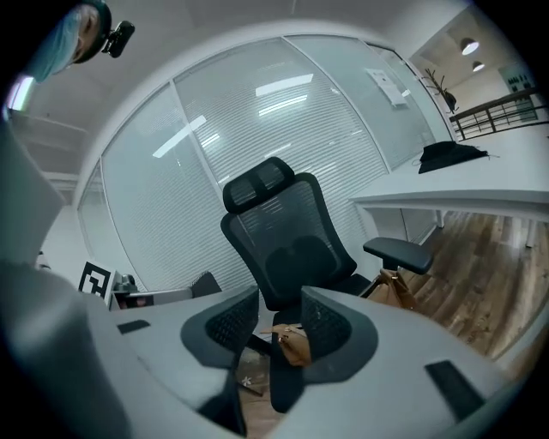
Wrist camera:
am i right that the spot at column 225, row 256 is further from camera than the spot at column 317, row 304
Format: JSON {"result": true}
Checking: how far is the spot at column 202, row 143 from the spot at column 225, row 256, in mm? Format: JSON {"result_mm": 729}
From the camera, how far is the spot at column 312, row 244, in mm? Format: JSON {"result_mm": 570}
distance from camera to the spot at column 160, row 237, in mm? Format: JSON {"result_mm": 735}
depth of the spot at column 392, row 176
Report lengths in mm. Format: JSON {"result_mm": 616}
In three-dimensional space, how far apart are the spot at column 317, row 304 and the spot at column 349, row 149, in mm? Format: JSON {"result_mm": 939}
